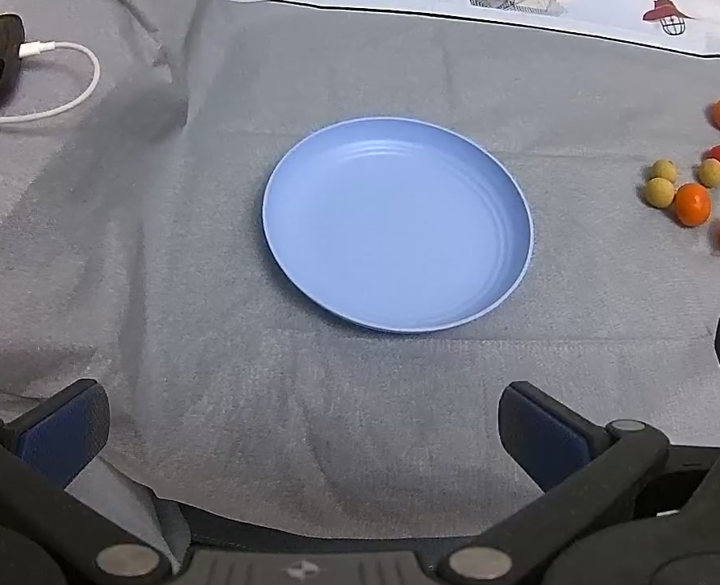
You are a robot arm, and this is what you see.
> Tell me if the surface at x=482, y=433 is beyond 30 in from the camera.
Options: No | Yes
No
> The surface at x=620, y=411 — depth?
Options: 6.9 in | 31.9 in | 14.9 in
14.9 in
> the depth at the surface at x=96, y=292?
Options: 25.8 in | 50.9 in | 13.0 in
13.0 in
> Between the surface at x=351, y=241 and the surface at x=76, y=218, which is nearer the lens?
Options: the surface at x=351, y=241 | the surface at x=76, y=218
the surface at x=76, y=218
